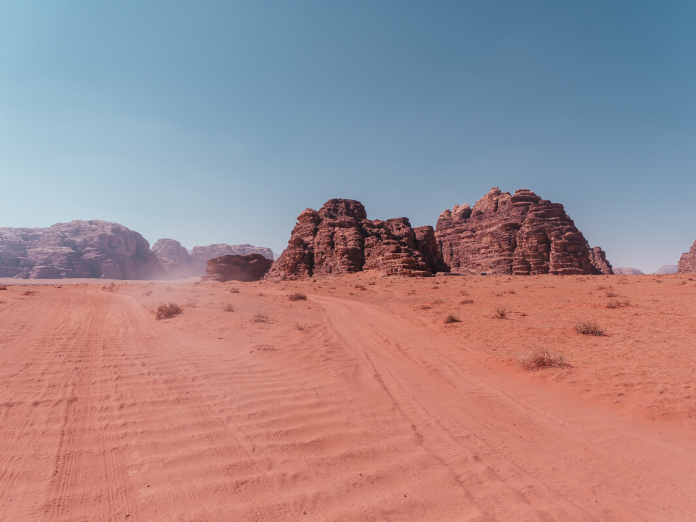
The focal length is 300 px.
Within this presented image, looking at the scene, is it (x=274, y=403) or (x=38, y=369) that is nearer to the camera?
(x=274, y=403)

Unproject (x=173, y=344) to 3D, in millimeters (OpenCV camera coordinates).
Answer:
(-4574, 2200, 8079)

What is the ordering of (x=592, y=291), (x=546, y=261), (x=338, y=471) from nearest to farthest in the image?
(x=338, y=471), (x=592, y=291), (x=546, y=261)

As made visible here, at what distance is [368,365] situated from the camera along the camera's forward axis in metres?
6.90

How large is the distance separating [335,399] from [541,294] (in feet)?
62.4

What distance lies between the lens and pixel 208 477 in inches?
115

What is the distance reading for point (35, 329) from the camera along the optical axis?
9.56 m

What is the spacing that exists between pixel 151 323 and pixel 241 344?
5236 millimetres

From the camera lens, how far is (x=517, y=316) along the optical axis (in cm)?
1194

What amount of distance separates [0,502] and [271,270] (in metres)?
55.8

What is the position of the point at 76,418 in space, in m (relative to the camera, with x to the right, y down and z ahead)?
(-3.50, 2.04, 4.00)

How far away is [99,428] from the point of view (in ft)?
12.4

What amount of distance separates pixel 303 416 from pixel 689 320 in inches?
501

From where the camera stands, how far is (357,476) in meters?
3.04

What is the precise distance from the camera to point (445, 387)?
18.4ft

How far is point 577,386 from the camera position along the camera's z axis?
5.34 metres

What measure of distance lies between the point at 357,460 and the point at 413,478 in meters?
0.62

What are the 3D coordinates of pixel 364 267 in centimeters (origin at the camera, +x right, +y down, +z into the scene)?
(260, 101, 4663)

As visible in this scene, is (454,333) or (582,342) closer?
(582,342)

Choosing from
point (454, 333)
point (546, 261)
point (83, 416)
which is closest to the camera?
point (83, 416)

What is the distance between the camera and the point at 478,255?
66.3 m

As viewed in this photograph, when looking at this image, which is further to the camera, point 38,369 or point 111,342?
point 111,342

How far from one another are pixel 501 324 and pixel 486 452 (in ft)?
26.3
